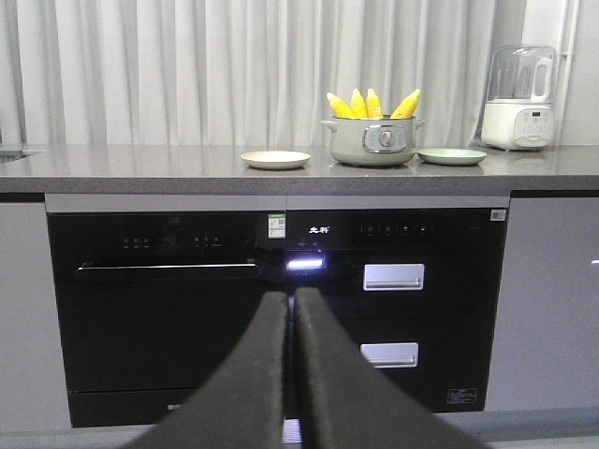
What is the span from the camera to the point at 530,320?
4.303ft

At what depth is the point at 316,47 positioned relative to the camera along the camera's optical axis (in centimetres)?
164.9

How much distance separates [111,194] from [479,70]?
1.375 metres

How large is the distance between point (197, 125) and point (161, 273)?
72.7 cm

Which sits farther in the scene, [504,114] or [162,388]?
[504,114]

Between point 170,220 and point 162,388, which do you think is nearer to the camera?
point 170,220

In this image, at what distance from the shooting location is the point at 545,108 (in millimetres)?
1584

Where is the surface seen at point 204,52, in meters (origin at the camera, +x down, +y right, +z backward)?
(-0.547, -0.314, -1.674)

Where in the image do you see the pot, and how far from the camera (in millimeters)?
(374, 142), 1227 millimeters

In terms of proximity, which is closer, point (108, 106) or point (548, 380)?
point (548, 380)

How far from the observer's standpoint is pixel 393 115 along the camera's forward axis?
1.332 meters

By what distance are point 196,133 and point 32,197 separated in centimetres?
71.8

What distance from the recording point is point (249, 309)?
123.3 centimetres

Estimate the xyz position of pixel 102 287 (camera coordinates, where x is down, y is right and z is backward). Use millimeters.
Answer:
(211, -479, -1177)

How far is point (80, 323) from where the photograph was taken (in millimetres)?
1193

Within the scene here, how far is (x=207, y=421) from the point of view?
65mm

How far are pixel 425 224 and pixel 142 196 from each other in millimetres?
724

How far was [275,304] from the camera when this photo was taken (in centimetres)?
10.8
